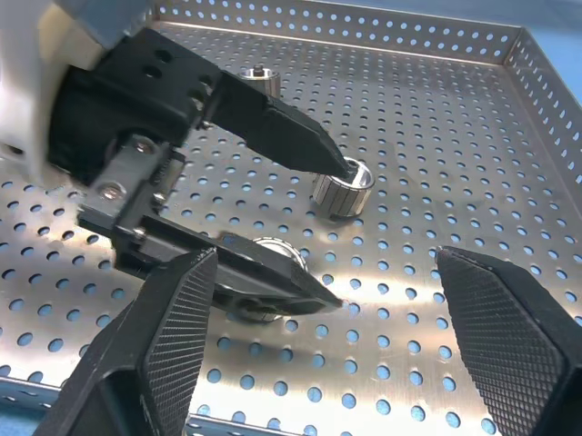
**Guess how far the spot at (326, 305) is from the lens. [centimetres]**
It's 14.8cm away.

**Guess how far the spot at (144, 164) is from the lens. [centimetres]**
It's 11.1cm away.

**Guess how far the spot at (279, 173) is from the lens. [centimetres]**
It's 25.7cm away.

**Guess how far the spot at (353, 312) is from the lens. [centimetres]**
It's 19.3cm away.

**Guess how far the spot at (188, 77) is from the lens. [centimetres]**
It's 12.5cm away.

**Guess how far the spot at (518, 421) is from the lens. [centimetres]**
It's 6.8cm away.

